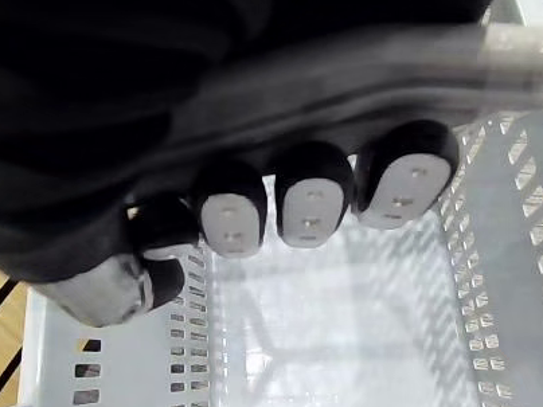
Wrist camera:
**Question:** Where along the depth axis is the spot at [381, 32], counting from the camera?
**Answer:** about 0.071 meters

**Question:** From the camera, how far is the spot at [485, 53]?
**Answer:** about 0.073 meters

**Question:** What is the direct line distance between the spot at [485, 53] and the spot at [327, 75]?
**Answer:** about 0.025 meters

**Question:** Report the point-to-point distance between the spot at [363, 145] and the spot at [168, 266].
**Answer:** about 0.054 meters

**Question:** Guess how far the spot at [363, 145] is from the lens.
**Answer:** about 0.087 meters

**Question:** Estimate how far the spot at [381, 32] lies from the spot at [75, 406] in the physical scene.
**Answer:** about 0.215 meters

